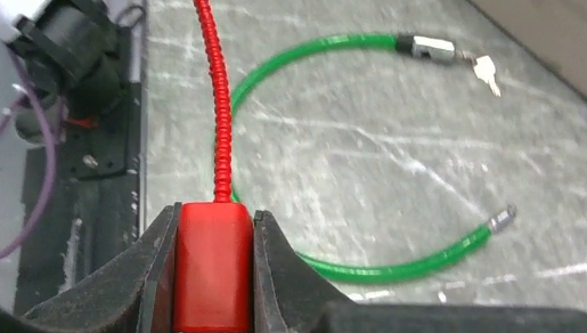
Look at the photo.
Q1. depth from camera for point (363,173)
A1. Maybe 18.8 inches.

Q2. Does point (90,302) or point (499,154) sit farther from the camera?
A2. I think point (499,154).

Q3. What's the distance from my viewpoint to point (88,157)?
A3. The camera is 19.1 inches from point (88,157).

Q4. Which is farther out, point (560,66) or point (53,307)?
A4. Probably point (560,66).

